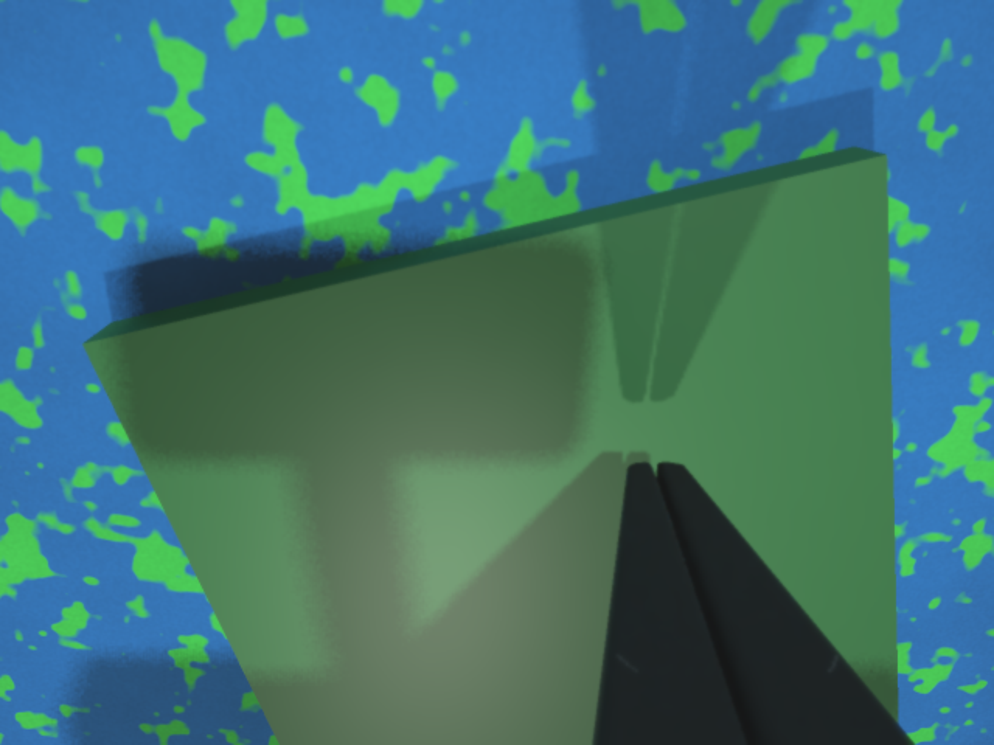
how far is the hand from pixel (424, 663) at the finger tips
approx. 5.4 cm

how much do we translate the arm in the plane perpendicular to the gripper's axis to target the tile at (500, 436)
2.0 cm to the left, 0.1 cm up

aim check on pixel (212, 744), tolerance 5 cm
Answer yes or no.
no

